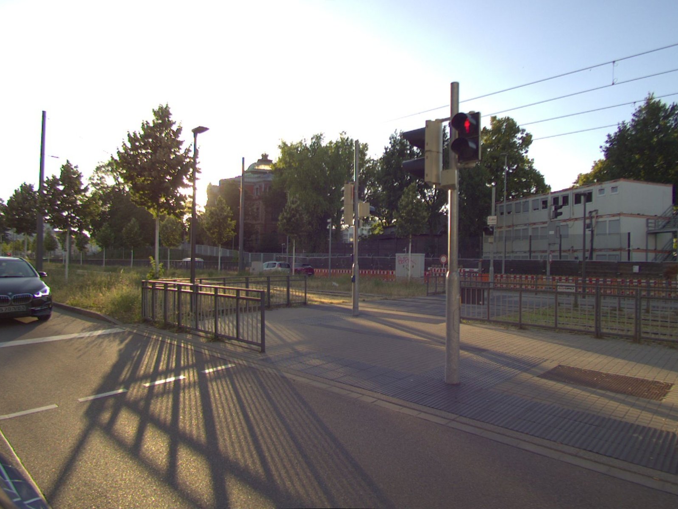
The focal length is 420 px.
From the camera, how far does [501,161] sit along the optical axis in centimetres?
5645

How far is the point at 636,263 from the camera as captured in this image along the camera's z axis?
28895 millimetres

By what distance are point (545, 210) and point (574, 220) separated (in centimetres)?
379

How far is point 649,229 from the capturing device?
1407 inches

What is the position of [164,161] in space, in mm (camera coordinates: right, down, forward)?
(-5329, -2737, 12803)

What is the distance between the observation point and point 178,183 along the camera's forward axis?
12953 mm

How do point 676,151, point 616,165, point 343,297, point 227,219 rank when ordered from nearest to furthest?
1. point 343,297
2. point 227,219
3. point 676,151
4. point 616,165

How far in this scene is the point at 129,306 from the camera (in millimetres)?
11031

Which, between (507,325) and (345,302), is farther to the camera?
(345,302)

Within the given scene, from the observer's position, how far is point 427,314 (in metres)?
12.1

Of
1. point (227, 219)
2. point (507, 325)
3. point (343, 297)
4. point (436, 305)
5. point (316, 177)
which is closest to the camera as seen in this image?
point (507, 325)

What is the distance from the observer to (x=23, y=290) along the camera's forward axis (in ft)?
32.7

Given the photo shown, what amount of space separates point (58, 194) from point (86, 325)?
13.3 metres

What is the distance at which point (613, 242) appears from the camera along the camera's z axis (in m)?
35.4

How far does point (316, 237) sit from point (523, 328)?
58503 millimetres

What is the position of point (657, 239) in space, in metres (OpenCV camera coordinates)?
(26.95, -1.25, 36.09)

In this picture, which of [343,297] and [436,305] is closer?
[436,305]

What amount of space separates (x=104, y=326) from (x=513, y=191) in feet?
185

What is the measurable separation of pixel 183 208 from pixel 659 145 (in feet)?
153

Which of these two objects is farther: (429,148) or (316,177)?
(316,177)

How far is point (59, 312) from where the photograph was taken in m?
12.1

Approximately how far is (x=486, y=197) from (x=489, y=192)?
64.6 inches

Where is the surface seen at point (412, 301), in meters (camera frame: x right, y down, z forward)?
(2.87, 1.77, 16.50)
